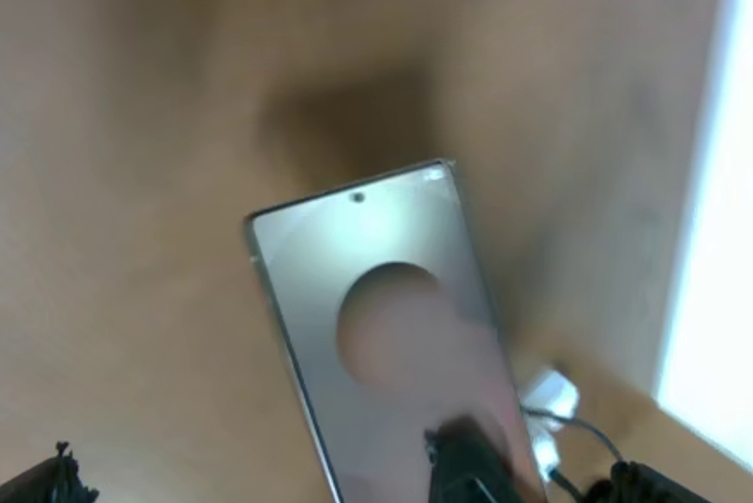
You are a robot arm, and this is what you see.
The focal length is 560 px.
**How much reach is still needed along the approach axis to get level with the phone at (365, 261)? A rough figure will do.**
9 centimetres

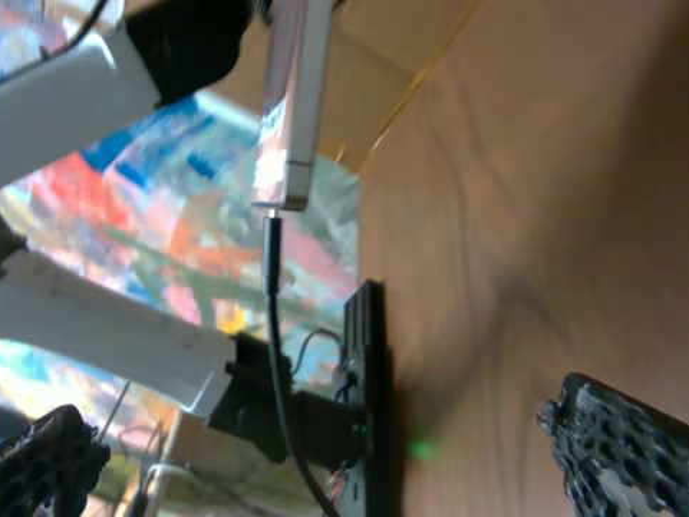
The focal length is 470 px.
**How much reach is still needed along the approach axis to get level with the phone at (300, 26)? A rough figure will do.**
9 centimetres

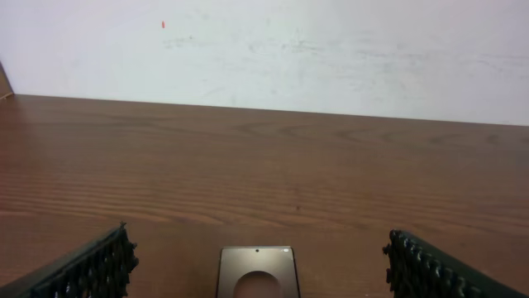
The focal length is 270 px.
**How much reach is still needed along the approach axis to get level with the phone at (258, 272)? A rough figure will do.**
11 centimetres

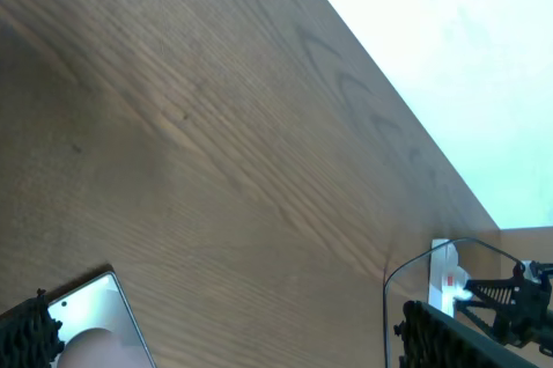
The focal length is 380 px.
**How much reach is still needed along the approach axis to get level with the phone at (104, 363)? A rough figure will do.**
11 centimetres

